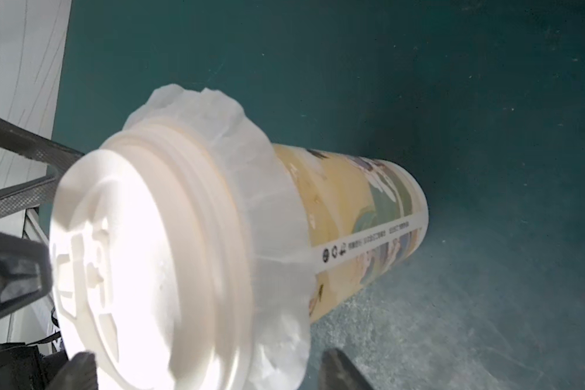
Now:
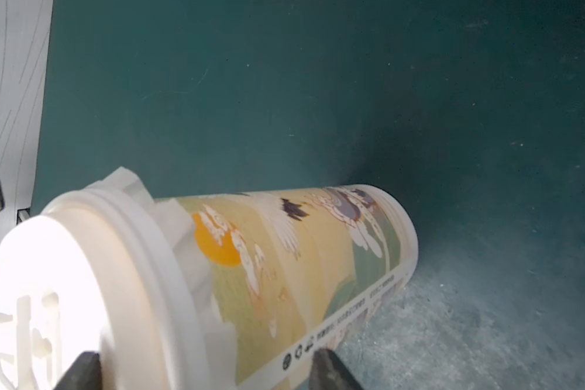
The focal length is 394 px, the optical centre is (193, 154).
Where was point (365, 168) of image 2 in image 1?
[373, 141]
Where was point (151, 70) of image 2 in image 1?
[168, 64]
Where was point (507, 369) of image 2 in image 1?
[503, 312]
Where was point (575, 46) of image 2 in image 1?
[556, 22]
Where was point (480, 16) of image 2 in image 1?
[474, 0]
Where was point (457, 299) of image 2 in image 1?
[457, 252]
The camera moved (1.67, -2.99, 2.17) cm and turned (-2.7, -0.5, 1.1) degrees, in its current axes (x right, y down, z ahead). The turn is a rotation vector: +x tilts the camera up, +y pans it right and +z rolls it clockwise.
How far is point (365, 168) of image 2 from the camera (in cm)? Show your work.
Same point in image 1: (373, 141)
Lens distortion: small
With the camera's turn undone = (373, 141) rotated by (2.7, 0.5, -1.1) degrees = (377, 119)
Disparity in y = 119 − 168 = -49 px
Pixels from centre = 119 − 154 = -35 px
Depth = (focal length × move down − pixels from centre × move ahead) ÷ disparity = (394 × (-2.99) − (-35) × 2.17) ÷ (-49) = (-1178.06 − (-75.95)) ÷ (-49) = -1102.11 ÷ (-49) = 22.5 cm
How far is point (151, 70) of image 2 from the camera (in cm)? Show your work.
Same point in image 1: (168, 64)
Lens distortion: small
With the camera's turn undone = (168, 64) rotated by (2.7, 0.5, -1.1) degrees = (169, 45)
Disparity in y = 45 − 70 = -25 px
Pixels from centre = 45 − 154 = -109 px
Depth = (focal length × move down − pixels from centre × move ahead) ÷ disparity = (394 × (-2.99) − (-109) × 2.17) ÷ (-25) = (-1178.06 − (-236.53)) ÷ (-25) = -941.53 ÷ (-25) = 37.7 cm
